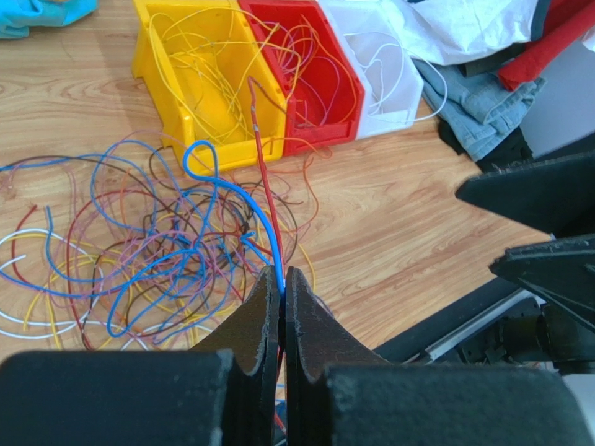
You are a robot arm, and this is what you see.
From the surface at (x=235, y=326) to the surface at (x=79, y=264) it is 33 cm.
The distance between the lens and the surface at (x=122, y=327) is 36 cm.
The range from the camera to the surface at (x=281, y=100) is 43 cm.
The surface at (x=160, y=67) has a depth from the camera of 38 cm.
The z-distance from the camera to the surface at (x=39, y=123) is 38 cm.
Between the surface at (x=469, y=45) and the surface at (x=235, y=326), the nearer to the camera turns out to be the surface at (x=235, y=326).
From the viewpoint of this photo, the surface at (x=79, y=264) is 36 cm away.
